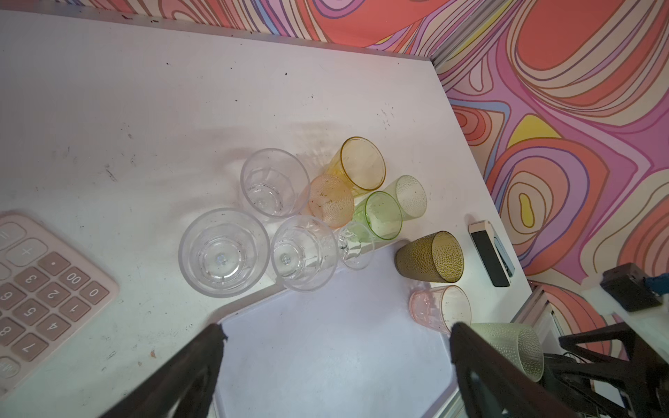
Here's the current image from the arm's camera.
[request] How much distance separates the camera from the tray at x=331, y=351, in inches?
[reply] Roughly 13.4 inches from the viewpoint.
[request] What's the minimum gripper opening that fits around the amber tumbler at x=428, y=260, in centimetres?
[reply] It measures about 7.0 centimetres.
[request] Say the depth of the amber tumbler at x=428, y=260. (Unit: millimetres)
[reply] Maybe 363 millimetres.
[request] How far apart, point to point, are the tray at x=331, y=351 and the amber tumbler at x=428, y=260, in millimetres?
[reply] It comes to 195 millimetres.
